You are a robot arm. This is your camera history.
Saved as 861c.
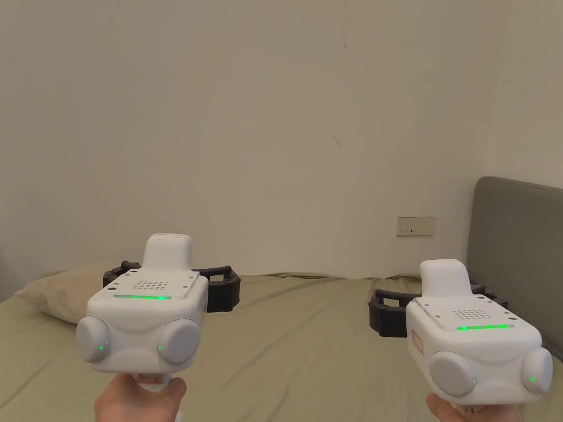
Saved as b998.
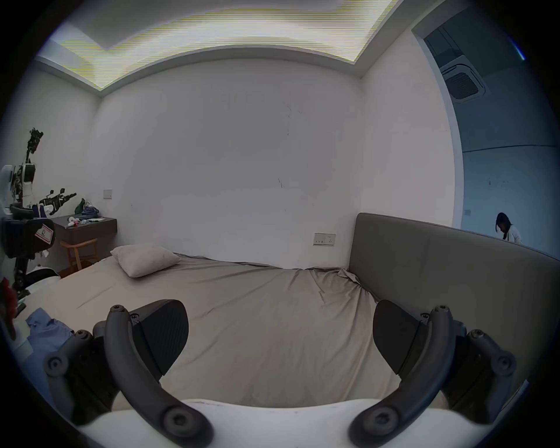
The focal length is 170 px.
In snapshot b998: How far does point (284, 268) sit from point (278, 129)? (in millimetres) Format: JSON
{"value_mm": 1088}
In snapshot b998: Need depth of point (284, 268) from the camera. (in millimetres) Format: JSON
{"value_mm": 1301}
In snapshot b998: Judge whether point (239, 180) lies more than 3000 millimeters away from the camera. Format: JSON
{"value": false}
